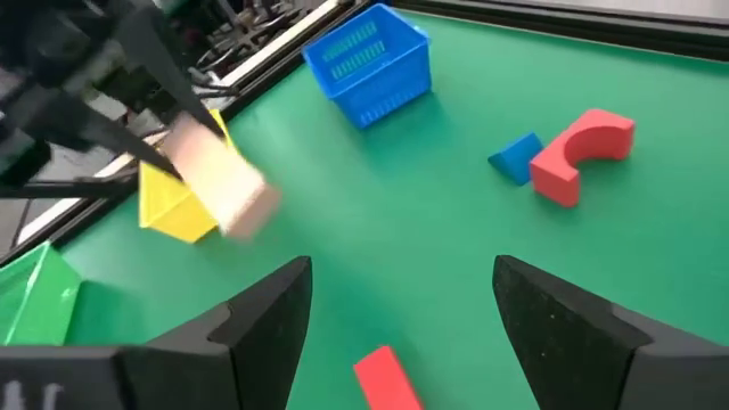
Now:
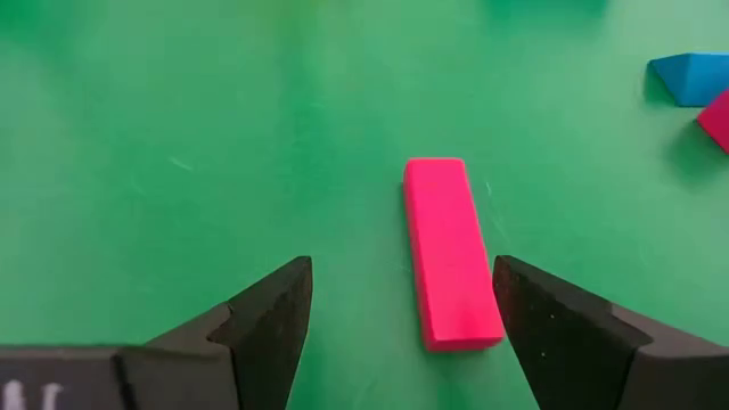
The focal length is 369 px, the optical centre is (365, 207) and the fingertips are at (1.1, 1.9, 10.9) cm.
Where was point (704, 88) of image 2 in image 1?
[520, 167]
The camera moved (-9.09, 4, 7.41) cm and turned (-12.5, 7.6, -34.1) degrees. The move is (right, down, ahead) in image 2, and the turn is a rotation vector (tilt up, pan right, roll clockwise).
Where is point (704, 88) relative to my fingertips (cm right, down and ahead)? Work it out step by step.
Same point in image 1: (520, 167)
Lens distortion: small
With the camera's turn undone = (520, 167) rotated by (12.5, -7.6, 34.1) degrees = (489, 171)
Parallax in x = 489 - 704 = -215 px
Pixels from centre = 489 - 365 = 124 px
Depth = (focal length · move right - pixels from centre · move ahead) / parallax = (369 · (-9.09) - 124 · 7.41) / (-215) = (-3354.21 - 918.84) / (-215) = -4273.05 / (-215) = 19.9 cm
Right of the camera ≈ 18.5 cm
Down from the camera ≈ -6.5 cm
From the fingertips = (right, down, depth) - fingertips = (18.5, -6.5, 19.9) - (1.1, 1.9, 10.9) = (17.4, -8.4, 9.0) cm
If I closed now, would that point be between the fingertips? no
